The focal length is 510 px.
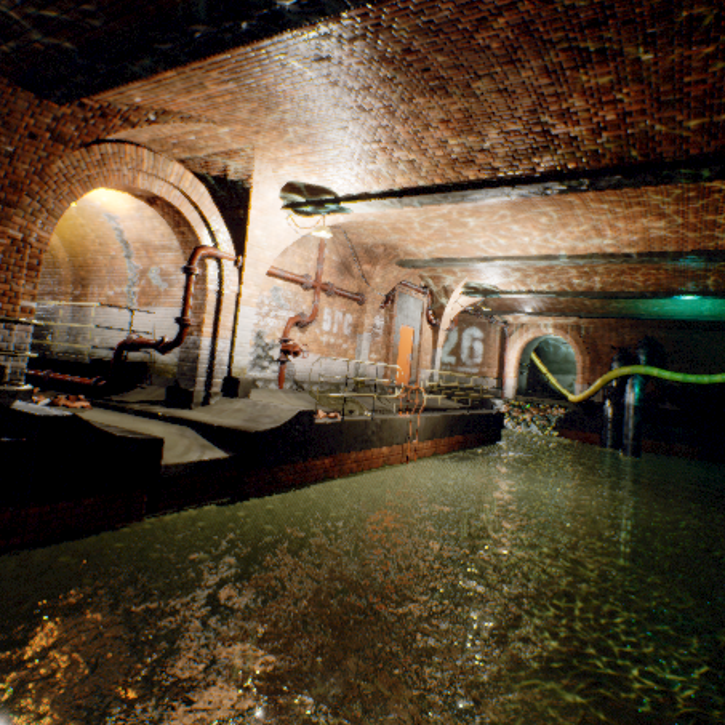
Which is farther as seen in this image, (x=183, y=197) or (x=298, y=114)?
(x=183, y=197)

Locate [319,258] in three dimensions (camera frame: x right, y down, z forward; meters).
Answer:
(-1.14, -2.79, 13.44)

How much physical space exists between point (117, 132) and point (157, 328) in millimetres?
5800

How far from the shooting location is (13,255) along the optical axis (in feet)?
24.8

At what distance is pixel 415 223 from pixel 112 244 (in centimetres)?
774

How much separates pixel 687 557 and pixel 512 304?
11988 millimetres

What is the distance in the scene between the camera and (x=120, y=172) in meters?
8.85

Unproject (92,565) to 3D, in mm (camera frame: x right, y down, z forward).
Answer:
(-3393, 2526, 6777)

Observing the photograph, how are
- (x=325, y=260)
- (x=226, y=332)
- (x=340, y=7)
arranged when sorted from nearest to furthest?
(x=340, y=7) < (x=226, y=332) < (x=325, y=260)

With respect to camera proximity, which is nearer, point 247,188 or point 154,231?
point 247,188

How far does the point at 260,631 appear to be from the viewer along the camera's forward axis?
9.55 meters

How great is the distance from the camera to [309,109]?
716 centimetres

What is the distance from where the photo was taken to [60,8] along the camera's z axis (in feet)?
16.9

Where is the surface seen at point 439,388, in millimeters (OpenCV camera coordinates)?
(4154, 1293, 27598)

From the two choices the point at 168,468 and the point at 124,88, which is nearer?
the point at 124,88

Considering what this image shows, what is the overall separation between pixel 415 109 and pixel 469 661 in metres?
11.6

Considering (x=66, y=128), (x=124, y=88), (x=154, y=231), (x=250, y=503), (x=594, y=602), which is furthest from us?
(x=594, y=602)

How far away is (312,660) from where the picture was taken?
34.0 feet

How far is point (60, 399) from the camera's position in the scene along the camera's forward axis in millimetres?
10943

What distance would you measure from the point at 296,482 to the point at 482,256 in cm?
757

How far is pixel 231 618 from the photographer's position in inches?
351

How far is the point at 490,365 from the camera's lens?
93.2 feet

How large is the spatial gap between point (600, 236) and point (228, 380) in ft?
28.8
